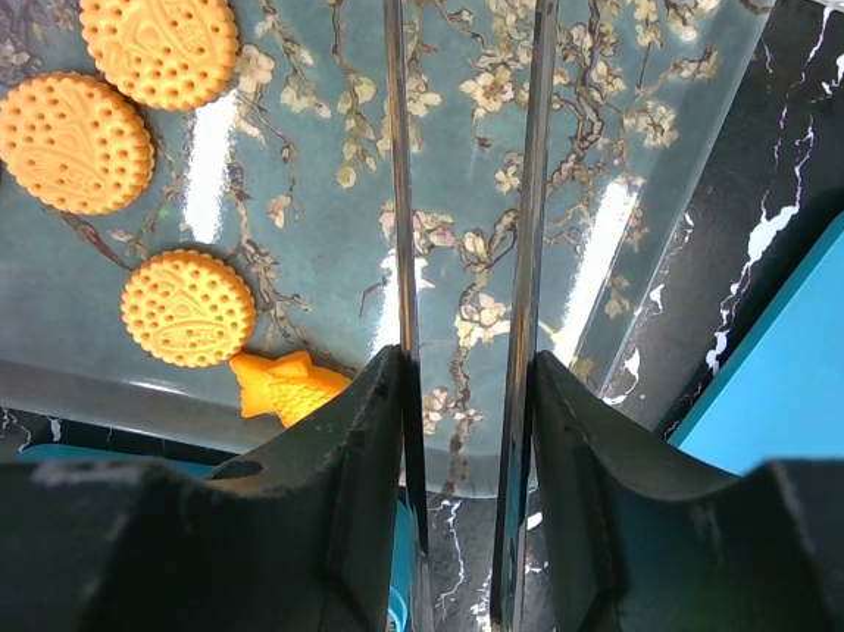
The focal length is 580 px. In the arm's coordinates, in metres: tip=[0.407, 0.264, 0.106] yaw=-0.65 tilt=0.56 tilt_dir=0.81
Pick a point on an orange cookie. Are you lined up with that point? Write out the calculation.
Orange cookie: pixel (158, 22)
Where the gripper would land: (457, 266)
Gap right in the image ≈ -0.095 m
Gap up in the image ≈ 0.089 m
Image right, in the arm's axes = (cos(yaw), sin(yaw)) = (cos(-0.65), sin(-0.65)) = (0.796, -0.605)
Image up, in the arm's axes = (-sin(yaw), cos(yaw)) = (0.605, 0.796)
Move = gap right × image right + gap up × image up = -0.095 × (0.796, -0.605) + 0.089 × (0.605, 0.796) = (-0.022, 0.128) m
Target = tip + move = (0.407, 0.264) + (-0.022, 0.128) = (0.385, 0.392) m
Length of the move = √((-0.022)² + 0.128²) = 0.130 m
Lined up (within 0.02 m)? 0.130 ≥ 0.02, so no
